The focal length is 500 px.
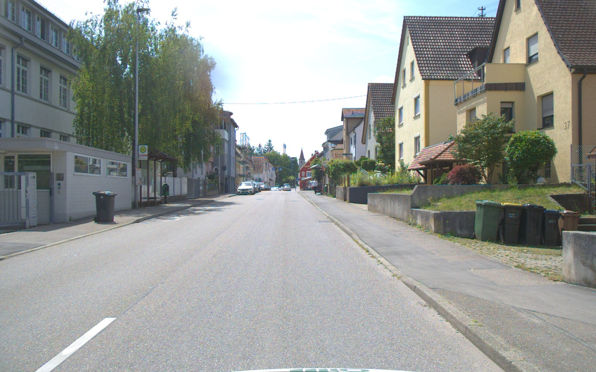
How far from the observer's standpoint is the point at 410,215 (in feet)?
53.2

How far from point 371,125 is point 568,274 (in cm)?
4866

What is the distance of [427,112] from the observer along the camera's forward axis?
3479 cm

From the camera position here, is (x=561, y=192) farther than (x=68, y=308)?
Yes

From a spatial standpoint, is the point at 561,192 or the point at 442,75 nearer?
the point at 561,192

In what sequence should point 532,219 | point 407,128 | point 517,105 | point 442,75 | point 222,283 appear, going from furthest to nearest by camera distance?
1. point 407,128
2. point 442,75
3. point 517,105
4. point 532,219
5. point 222,283

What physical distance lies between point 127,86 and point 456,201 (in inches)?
712

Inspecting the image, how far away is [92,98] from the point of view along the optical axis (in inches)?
1074

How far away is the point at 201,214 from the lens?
2202 centimetres

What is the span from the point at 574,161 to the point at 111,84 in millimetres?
21421

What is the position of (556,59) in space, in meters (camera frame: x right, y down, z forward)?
(10.18, -4.72, 20.12)

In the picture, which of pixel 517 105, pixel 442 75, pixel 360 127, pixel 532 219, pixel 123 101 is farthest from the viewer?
pixel 360 127

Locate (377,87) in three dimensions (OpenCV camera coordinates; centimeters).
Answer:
(807, -991, 5434)

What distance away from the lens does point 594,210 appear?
15.4m

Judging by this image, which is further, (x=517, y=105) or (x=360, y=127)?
(x=360, y=127)

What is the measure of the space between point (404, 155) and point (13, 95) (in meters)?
27.6

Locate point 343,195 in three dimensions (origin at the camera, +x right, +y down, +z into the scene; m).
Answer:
(2.82, 0.83, 35.24)

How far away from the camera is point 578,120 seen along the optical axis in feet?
62.4

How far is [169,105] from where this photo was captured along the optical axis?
27008mm

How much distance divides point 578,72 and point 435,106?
1585 centimetres

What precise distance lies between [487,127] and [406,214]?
22.6 feet

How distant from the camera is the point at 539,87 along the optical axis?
21.5 meters

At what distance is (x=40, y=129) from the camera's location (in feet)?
90.8
